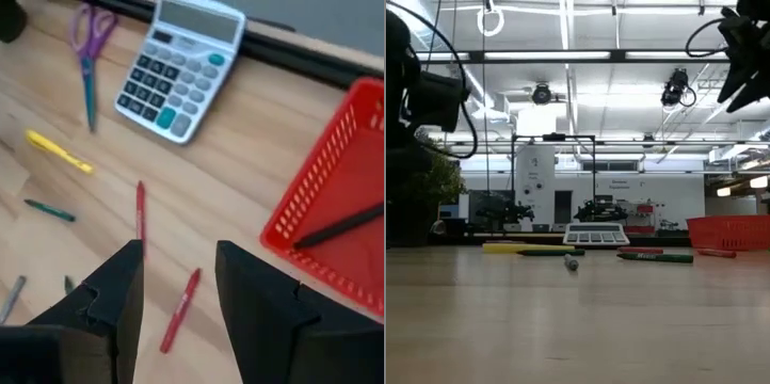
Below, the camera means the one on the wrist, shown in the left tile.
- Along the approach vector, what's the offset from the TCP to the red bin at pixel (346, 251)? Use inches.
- Close to 6.2 inches.
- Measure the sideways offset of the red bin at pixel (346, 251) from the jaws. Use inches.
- Maybe 6.0 inches to the right.
